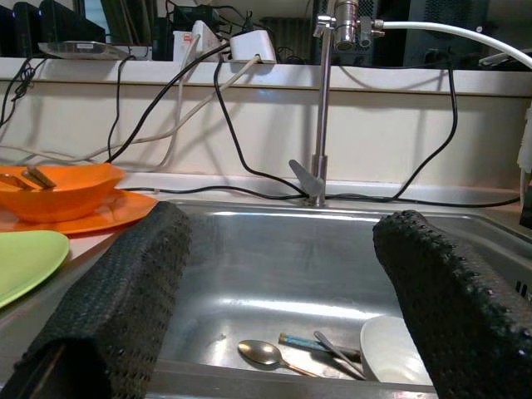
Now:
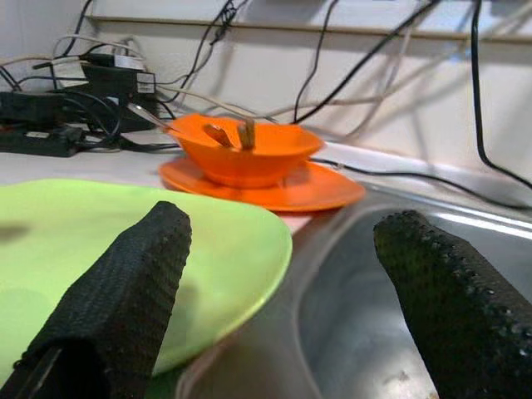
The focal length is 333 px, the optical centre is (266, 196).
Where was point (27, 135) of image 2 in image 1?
out of view
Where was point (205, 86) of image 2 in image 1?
[19, 137]
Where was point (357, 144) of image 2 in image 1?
[170, 171]
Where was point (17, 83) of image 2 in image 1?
out of view
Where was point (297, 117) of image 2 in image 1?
[111, 156]
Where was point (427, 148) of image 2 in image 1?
[220, 166]
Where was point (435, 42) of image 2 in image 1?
[205, 90]
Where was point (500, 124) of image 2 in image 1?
[261, 142]
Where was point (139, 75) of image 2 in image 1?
out of view
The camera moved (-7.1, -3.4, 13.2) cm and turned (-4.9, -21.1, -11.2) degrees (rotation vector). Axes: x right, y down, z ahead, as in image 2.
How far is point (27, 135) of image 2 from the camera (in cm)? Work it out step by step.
Same point in image 1: out of view, so can't triangulate
Estimated depth ~ 41.0 cm
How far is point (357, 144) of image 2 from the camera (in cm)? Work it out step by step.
Same point in image 1: (170, 171)
Lens distortion: small
Corrected for the turn = (170, 171) rotated by (4.9, 21.1, 11.2) degrees = (303, 137)
Disparity in x = 303 - 357 = -54 px
Pixels from centre = 303 - 266 = 37 px
Depth = (focal length * move right - pixels from centre * move ahead) / disparity = (333 * (-7.1) - 37 * 13.2) / (-54) = (-2364.3 - 488.4) / (-54) = -2852.7 / (-54) = 52.8 cm
